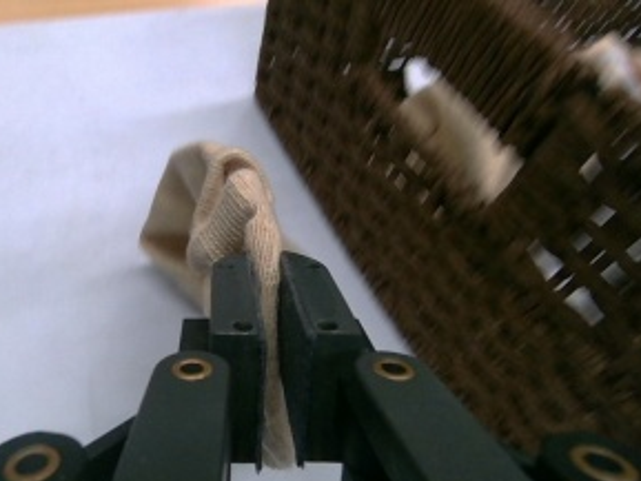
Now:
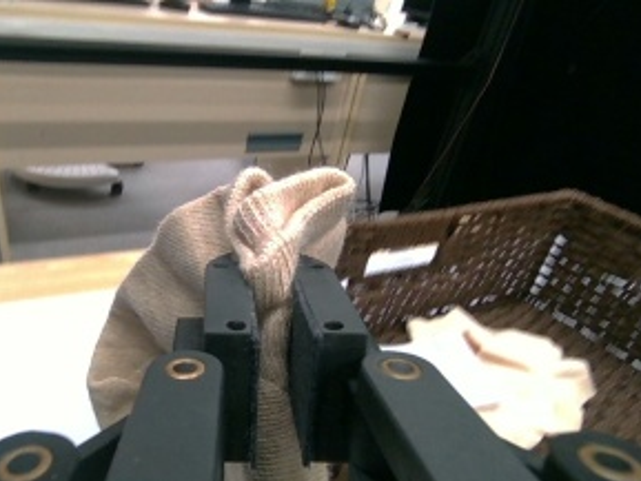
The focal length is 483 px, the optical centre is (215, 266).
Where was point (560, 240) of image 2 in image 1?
out of view
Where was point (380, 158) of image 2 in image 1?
out of view
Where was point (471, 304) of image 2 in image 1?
[626, 36]
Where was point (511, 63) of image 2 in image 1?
out of view
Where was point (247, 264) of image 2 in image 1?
moved
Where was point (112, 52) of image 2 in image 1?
out of view
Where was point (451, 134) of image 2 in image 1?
out of view
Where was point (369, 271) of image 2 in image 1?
out of view
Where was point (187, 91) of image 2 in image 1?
out of view
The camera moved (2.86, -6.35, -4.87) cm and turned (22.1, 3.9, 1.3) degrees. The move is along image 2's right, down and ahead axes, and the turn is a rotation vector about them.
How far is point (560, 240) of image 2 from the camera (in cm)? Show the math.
Match in image 1: out of view, so can't triangulate
Depth ≈ 45.2 cm
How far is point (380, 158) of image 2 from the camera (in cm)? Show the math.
Match in image 1: out of view, so can't triangulate
Depth ≈ 190.4 cm
